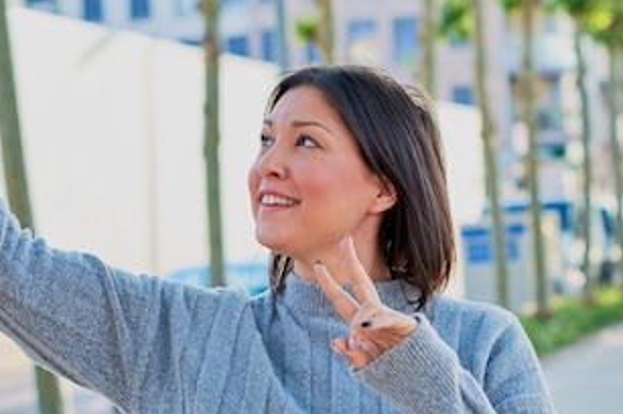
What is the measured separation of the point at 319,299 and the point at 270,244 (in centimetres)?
12

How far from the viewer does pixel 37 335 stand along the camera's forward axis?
2701 mm

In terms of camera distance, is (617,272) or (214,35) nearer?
(214,35)

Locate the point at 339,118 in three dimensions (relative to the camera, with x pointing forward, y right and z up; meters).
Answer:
(2.73, 0.04, 0.12)

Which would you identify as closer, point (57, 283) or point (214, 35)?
point (57, 283)

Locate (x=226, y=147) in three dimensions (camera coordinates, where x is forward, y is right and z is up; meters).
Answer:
(40.80, -1.67, 1.17)

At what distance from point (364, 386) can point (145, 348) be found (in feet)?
1.02

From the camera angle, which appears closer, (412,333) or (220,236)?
(412,333)

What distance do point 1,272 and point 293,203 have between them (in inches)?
15.2

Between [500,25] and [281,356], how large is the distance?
7596 cm

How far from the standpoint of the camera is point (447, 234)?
283 centimetres

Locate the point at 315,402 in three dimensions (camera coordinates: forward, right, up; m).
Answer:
(2.65, 0.01, -0.25)

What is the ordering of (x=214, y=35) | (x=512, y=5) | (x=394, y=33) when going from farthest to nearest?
(x=394, y=33) → (x=512, y=5) → (x=214, y=35)

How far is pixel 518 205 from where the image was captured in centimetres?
3594

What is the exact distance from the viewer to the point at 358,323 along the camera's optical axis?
7.82ft

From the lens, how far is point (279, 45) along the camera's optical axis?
60.6 feet

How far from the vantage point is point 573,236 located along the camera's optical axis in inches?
1837

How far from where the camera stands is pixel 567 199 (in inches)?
1775

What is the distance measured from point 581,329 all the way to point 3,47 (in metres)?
16.4

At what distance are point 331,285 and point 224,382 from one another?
0.92 ft

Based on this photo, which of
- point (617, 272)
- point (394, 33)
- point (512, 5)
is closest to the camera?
point (512, 5)

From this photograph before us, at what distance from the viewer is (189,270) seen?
2207cm

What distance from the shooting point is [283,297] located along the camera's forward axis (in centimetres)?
281
